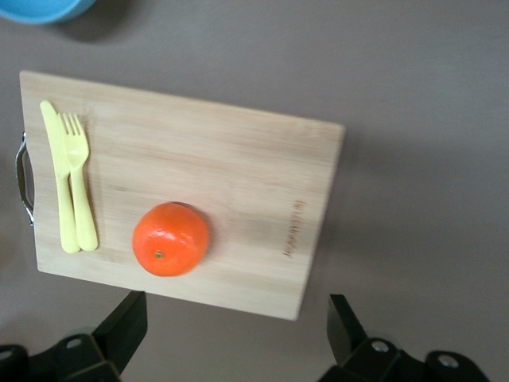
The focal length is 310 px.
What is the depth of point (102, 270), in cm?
37.9
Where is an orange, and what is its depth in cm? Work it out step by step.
Pixel: (170, 236)
Opposite edges: (143, 267), (197, 213)
Apparent size = √((197 − 143)² + (267 − 213)²) = 76 px
True size ≈ 7.6 cm
Distance from the camera = focal length × true size ÷ apparent size = 310 × 7.6 ÷ 76 = 31.0 cm
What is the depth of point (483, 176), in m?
0.320
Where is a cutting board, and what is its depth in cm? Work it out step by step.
Pixel: (253, 170)
Opposite edges: (33, 173), (321, 223)
Apparent size = √((321 − 33)² + (223 − 173)²) = 292 px
True size ≈ 32.7 cm
Distance from the camera = focal length × true size ÷ apparent size = 310 × 32.7 ÷ 292 = 34.7 cm
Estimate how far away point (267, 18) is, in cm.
28.7
